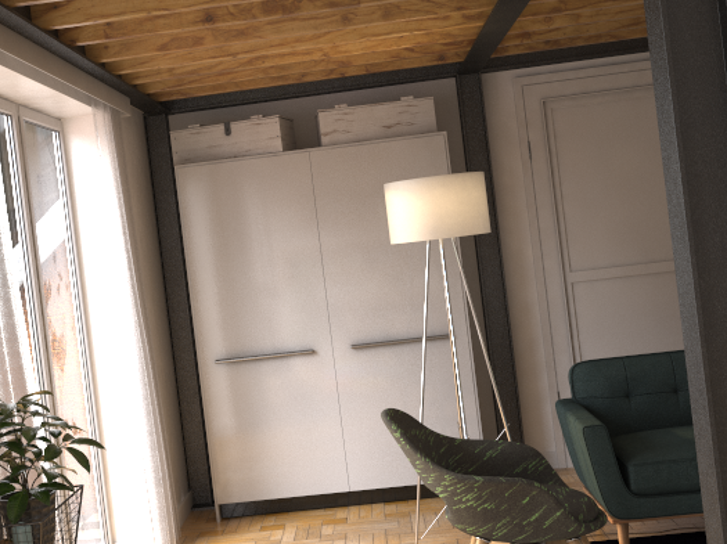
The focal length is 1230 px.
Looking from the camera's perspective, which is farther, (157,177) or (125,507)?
(157,177)

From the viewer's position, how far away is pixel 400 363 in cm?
677

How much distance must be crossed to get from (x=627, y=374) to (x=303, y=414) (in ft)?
5.98

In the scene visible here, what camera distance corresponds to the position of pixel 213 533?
21.5 feet

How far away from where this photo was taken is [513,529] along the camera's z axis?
4352 mm

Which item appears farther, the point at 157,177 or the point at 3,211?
the point at 157,177

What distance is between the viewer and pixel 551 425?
7.36 metres

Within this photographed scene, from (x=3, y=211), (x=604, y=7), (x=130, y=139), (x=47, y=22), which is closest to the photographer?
(x=3, y=211)

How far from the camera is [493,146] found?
7.31 meters

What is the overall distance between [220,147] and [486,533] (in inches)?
124

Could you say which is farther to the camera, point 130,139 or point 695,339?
point 130,139

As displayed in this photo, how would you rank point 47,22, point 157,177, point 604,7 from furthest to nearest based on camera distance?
point 157,177, point 604,7, point 47,22

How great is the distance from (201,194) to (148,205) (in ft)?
1.48

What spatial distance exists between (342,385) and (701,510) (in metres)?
2.14

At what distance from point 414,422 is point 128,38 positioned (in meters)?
1.88

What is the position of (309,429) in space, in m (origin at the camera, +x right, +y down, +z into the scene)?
(-0.30, 0.87, 6.79)

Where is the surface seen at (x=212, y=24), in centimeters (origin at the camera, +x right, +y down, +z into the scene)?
(-59, -97, 474)

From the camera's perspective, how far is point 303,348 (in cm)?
677

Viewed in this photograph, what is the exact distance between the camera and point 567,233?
288 inches

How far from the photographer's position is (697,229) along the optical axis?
2.56 meters

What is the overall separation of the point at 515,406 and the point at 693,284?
190 inches

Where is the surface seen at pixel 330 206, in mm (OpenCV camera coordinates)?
(-185, -358, 6746)

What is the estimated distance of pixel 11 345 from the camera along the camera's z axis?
12.5ft
